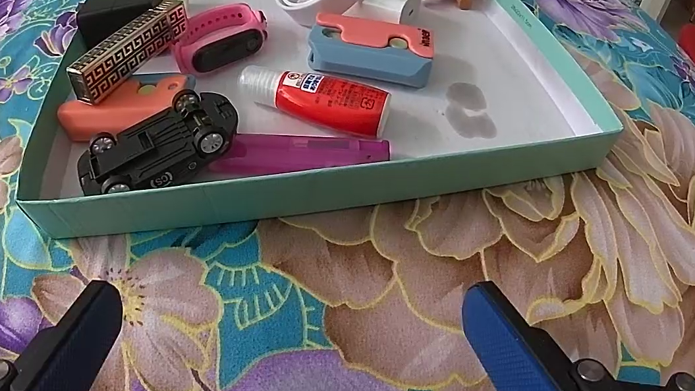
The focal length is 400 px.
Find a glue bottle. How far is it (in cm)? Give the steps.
Position in the image: (325, 99)
Opposite edges: (306, 120), (319, 73)
Apparent span = sqrt((319 - 306)^2 + (120 - 73)^2) = 49 px
Real span ≈ 2.4 cm
Distance = focal length * real span / apparent span = 400 * 2.4 / 49 = 19.6 cm
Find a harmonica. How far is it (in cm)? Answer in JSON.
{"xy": [128, 50], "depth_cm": 19.1}
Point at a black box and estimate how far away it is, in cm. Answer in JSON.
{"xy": [117, 10], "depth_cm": 21.1}
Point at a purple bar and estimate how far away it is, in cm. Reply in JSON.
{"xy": [311, 152], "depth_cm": 17.6}
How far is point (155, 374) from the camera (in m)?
0.13
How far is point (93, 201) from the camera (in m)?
0.14
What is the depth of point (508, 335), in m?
0.08
